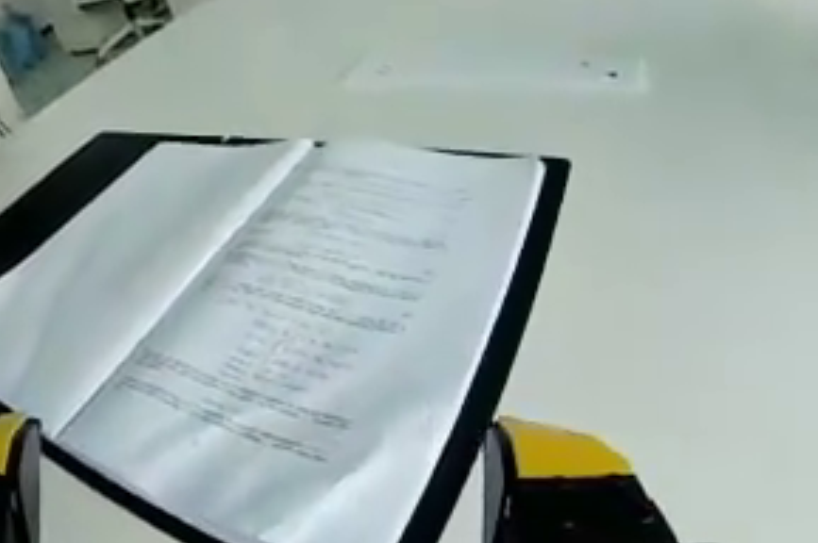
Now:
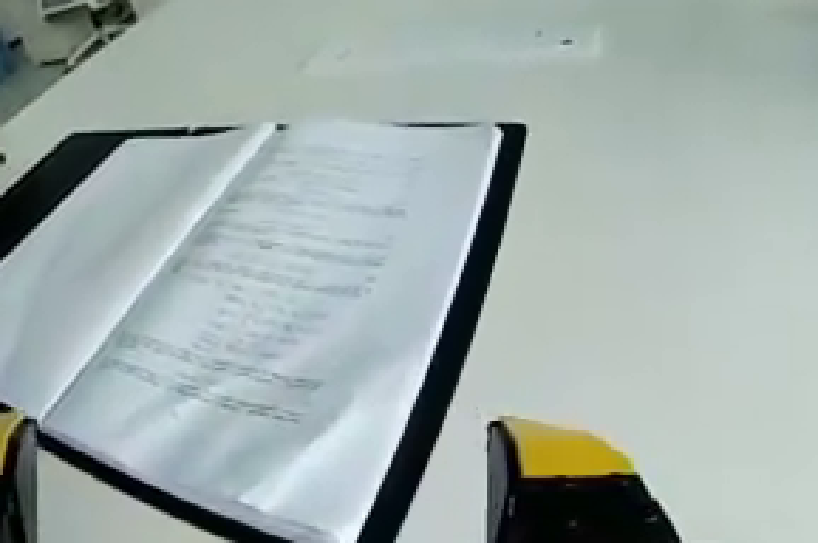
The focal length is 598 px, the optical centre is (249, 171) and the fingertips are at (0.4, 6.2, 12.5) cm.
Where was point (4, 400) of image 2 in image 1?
[18, 408]
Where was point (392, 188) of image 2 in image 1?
[431, 218]
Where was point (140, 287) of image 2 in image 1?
[166, 303]
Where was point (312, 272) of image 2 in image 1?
[346, 303]
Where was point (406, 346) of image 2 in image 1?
[438, 387]
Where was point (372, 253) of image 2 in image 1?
[409, 286]
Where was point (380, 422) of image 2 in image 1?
[408, 466]
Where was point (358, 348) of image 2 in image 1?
[390, 386]
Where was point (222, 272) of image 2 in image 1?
[252, 295]
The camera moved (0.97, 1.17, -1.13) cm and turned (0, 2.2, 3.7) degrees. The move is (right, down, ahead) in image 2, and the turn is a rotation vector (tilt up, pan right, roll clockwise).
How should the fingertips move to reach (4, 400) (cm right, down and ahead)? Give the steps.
In image 1: (18, 408)
Lens distortion: too large to triangulate
Depth by eye: about 32.2 cm
Right of the camera: about -14.9 cm
Down from the camera: about 13.9 cm
Offset = (right, down, depth) - fingertips = (-14.9, 13.9, 32.2) - (0.4, 6.2, 12.5) = (-15.3, 7.7, 19.7) cm
Between the fingers? no
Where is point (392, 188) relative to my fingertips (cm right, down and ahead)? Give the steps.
In image 1: (431, 218)
Lens distortion: too large to triangulate
Depth by eye: about 37.4 cm
Right of the camera: about 9.1 cm
Down from the camera: about 1.0 cm
Offset = (right, down, depth) - fingertips = (9.1, 1.0, 37.4) - (0.4, 6.2, 12.5) = (8.7, -5.2, 24.9) cm
Between the fingers? no
